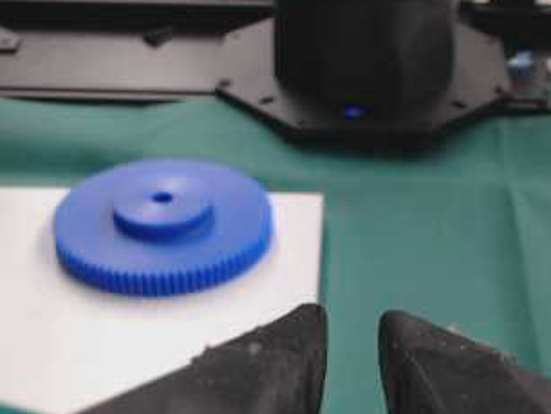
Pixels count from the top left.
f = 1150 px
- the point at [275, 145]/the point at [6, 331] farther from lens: the point at [275, 145]
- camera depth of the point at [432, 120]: 0.71m
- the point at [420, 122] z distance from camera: 0.71m
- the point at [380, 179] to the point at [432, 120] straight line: 0.06m
